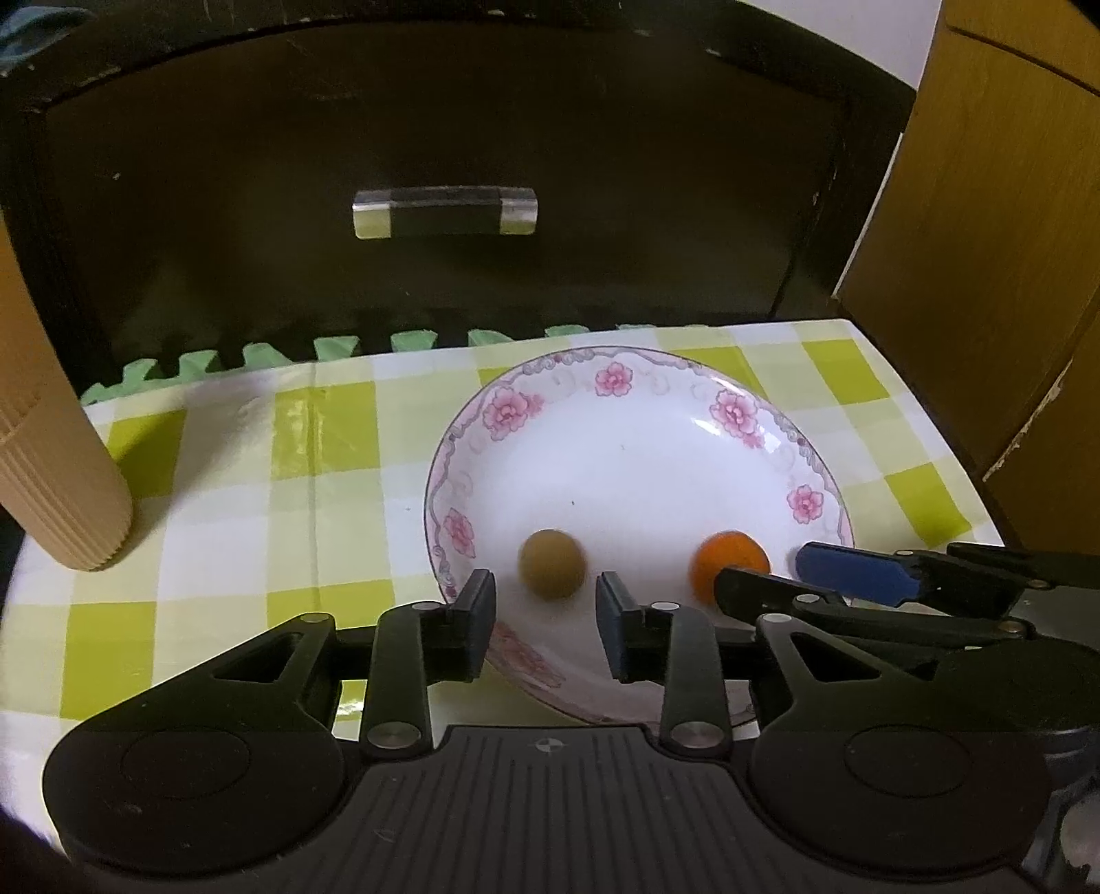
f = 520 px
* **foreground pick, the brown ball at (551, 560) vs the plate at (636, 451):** the brown ball
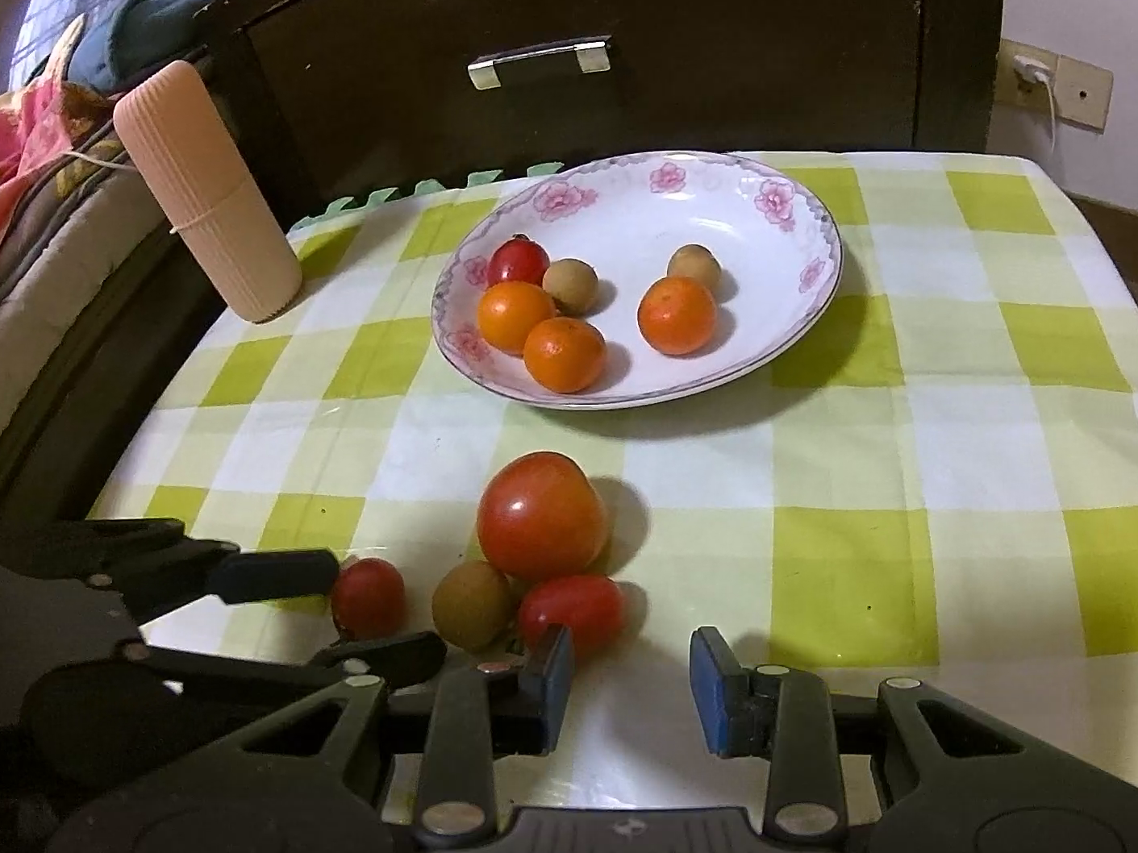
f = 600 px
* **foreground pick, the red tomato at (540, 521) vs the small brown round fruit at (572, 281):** the red tomato
